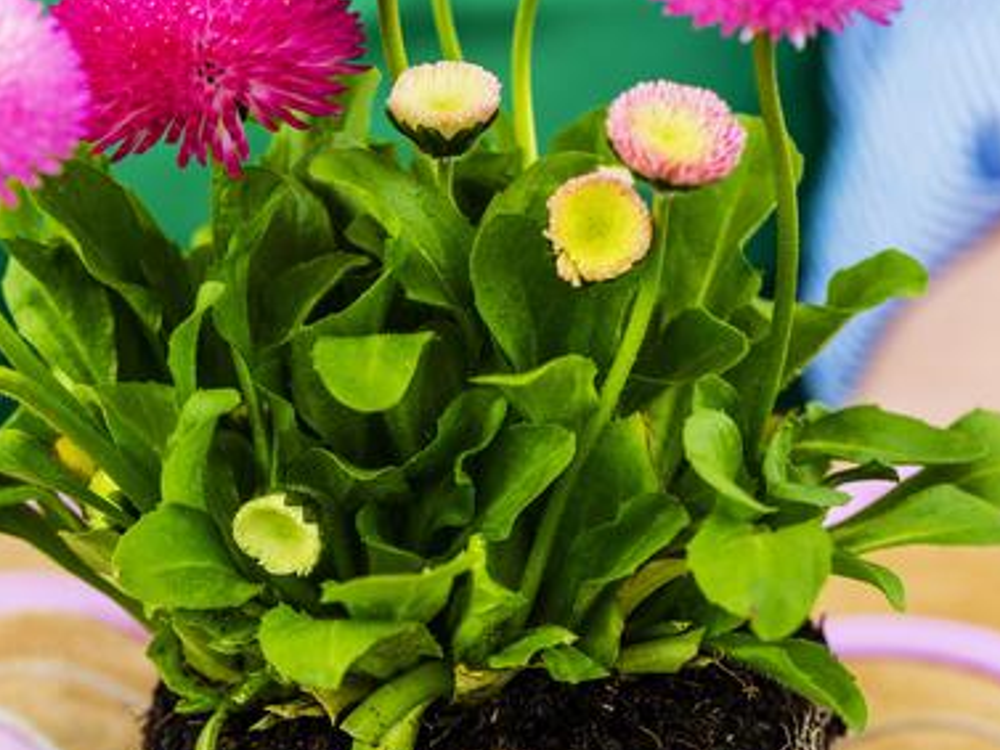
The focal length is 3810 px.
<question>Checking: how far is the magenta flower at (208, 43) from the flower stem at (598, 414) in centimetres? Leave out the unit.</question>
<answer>7.5</answer>
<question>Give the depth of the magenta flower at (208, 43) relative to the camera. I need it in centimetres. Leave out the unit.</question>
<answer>49.2</answer>
